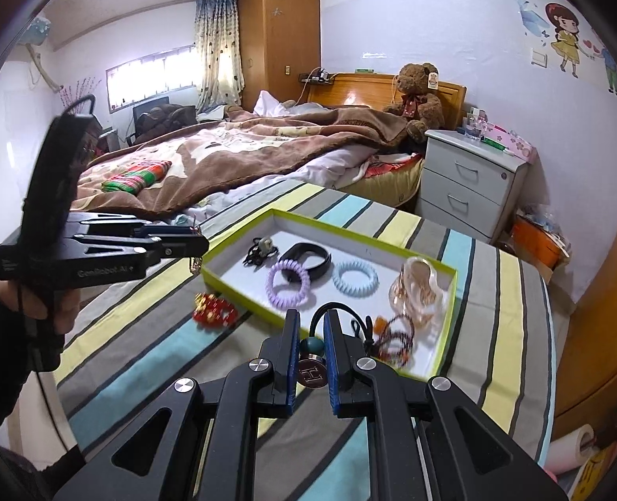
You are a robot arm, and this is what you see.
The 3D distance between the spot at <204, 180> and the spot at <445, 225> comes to 37.0 inches.
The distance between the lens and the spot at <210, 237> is 14.5 inches.
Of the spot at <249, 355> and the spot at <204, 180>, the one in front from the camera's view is the spot at <249, 355>.
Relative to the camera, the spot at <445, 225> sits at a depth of 36.2 inches.
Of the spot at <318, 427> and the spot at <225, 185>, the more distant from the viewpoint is the spot at <225, 185>.
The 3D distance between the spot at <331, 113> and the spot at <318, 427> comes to 53.7 inches.
